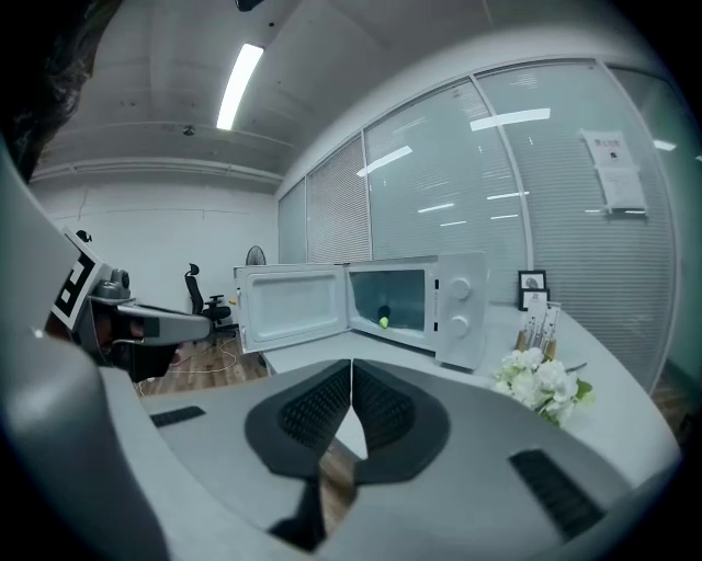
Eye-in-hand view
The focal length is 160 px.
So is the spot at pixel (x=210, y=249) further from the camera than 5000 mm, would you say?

No.

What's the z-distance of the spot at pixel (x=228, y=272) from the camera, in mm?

Approx. 2405 mm.

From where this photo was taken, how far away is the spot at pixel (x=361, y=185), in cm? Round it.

Approx. 139 cm.

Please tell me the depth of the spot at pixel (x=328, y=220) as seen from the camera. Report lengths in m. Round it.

Approx. 1.77 m.

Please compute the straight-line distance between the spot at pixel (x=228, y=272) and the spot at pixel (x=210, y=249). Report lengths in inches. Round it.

Approx. 20 in.

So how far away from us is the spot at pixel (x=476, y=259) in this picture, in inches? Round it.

Approx. 11 in.

